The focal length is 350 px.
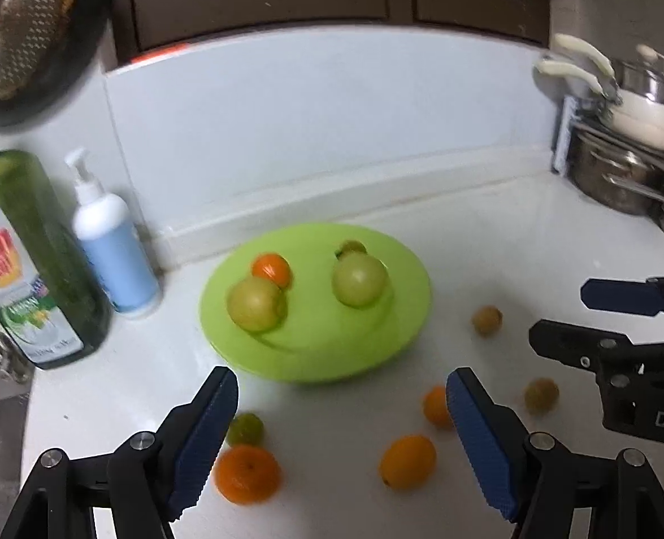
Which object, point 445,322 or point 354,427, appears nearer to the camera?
point 354,427

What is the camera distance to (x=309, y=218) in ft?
1.467

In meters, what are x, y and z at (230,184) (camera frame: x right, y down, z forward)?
(-0.121, -0.102, 0.395)

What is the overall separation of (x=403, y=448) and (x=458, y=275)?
218 mm

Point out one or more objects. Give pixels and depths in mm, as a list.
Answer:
- white table [346,537]: 168 mm

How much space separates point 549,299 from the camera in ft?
1.040

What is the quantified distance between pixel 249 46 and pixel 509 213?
16.23 inches

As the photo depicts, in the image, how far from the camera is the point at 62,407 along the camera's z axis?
0.242 metres

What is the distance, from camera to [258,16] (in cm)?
34.4

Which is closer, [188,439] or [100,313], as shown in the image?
[188,439]

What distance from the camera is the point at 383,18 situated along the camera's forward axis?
39.8cm

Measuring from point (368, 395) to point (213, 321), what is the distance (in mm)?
152

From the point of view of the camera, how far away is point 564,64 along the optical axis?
41.0cm

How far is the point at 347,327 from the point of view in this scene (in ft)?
0.999

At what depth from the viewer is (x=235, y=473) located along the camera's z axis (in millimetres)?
174

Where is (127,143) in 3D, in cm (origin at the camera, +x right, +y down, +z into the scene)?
(-22.3, -13.8, 31.4)

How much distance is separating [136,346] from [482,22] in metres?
0.690

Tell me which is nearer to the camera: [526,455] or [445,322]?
[526,455]
